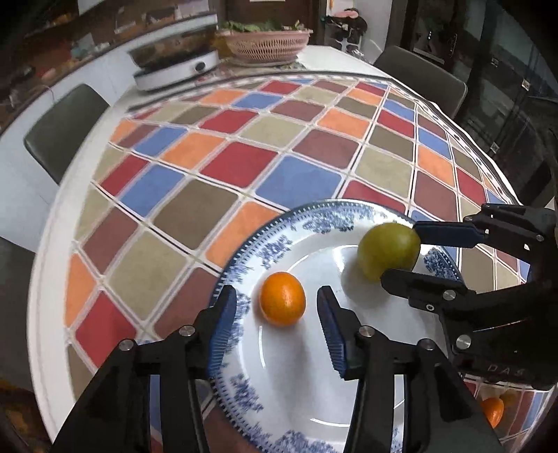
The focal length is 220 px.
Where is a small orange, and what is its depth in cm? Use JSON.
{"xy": [281, 293], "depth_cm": 12.7}
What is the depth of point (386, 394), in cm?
4.4
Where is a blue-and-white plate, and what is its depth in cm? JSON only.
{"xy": [279, 389], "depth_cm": 11.7}
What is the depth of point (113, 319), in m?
0.139
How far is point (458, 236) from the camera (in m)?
0.111
